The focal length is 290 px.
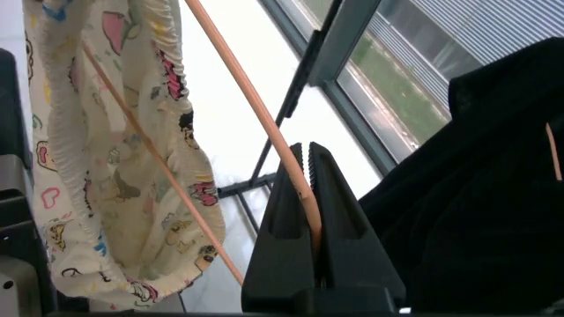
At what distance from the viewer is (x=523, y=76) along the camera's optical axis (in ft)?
1.48

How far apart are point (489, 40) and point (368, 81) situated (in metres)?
0.64

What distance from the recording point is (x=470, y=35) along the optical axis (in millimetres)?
1220

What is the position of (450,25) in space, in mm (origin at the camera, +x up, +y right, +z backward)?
(599, 763, -1277)

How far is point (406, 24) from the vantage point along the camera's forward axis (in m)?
1.45

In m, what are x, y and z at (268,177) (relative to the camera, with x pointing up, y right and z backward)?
(-0.096, -0.066, -1.459)

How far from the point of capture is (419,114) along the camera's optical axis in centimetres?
146.5

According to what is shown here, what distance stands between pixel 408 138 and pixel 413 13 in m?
0.63

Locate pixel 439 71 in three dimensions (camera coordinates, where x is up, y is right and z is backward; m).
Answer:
(0.413, 0.751, -1.351)

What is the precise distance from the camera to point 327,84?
6.443 ft

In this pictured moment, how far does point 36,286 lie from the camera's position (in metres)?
0.29

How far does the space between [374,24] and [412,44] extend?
29.3 cm

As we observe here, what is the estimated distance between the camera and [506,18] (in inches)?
43.84

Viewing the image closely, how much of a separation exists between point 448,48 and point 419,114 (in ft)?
1.08

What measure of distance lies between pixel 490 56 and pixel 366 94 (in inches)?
26.56

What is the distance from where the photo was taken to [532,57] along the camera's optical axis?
1.478ft

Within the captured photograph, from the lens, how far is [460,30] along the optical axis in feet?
4.10
